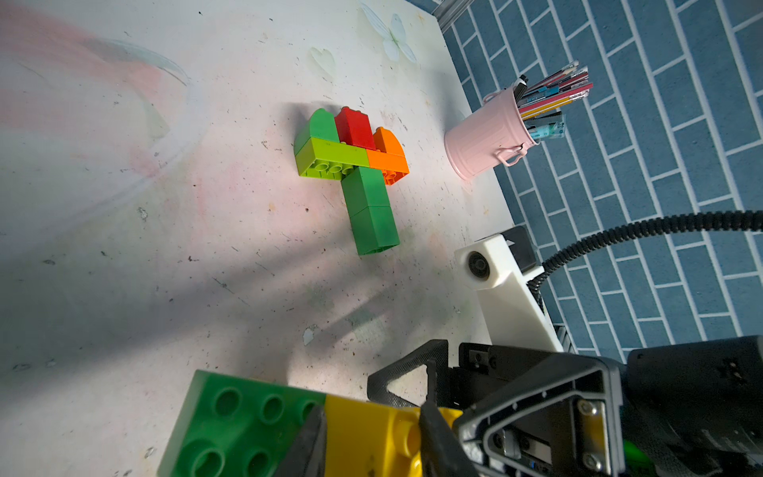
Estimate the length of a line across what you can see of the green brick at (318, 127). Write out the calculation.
Physical size: about 3.7 cm
Edge pixels: (297, 134), (335, 123)
Size in the image = sqrt((335 - 297)^2 + (134 - 123)^2) = 40 px
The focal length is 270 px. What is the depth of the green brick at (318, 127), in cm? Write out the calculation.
Distance = focal length * physical size / size in the image = 270 * 3.7 / 40 = 25.0 cm
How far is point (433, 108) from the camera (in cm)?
46.6
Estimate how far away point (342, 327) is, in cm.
24.6
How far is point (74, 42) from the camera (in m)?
0.17
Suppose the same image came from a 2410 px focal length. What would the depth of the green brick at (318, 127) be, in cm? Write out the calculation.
Distance = focal length * physical size / size in the image = 2410 * 3.7 / 40 = 222.9 cm
